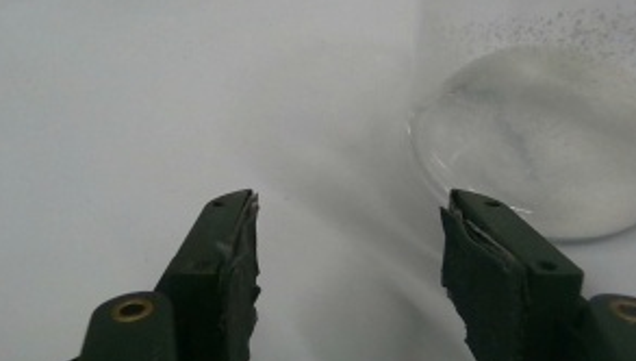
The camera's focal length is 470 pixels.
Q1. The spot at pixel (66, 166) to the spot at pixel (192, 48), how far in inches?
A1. They're about 2.8in apart.

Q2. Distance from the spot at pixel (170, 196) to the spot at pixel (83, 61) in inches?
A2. Close to 3.6in.

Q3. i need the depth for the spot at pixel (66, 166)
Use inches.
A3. 6.4in from the camera.

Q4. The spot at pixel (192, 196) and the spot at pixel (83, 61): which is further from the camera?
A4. I think the spot at pixel (83, 61).

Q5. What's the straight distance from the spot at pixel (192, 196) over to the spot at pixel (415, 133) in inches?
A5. Approximately 3.0in.

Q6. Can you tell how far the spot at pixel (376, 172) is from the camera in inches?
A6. Approximately 6.0in.

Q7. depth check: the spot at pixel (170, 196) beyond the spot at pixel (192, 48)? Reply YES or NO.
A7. NO.

